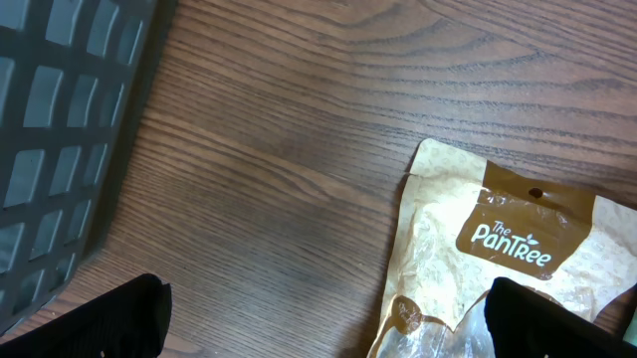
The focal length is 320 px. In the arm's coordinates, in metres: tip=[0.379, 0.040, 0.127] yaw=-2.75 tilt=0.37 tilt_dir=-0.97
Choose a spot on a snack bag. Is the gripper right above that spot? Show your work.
Snack bag: pixel (508, 248)
Where the gripper would land: (334, 208)
Offset right in the picture ≈ 0.113 m
Offset up in the picture ≈ -0.020 m
Picture right, in the arm's axes = (cos(yaw), sin(yaw)) = (cos(-2.75), sin(-2.75)) = (-0.924, -0.382)
Picture up, in the arm's axes = (-sin(yaw), cos(yaw)) = (0.382, -0.924)
Move = offset right * picture right + offset up * picture up = 0.113 * (-0.924, -0.382) + (-0.020) * (0.382, -0.924) = (-0.112, -0.025) m
Goal = tip + move = (0.379, 0.040) + (-0.112, -0.025) = (0.267, 0.015) m
Distance to move = sqrt((-0.112)^2 + (-0.025)^2) = 0.115 m
Lined up (within 0.02 m)? 0.115 >= 0.02, so no
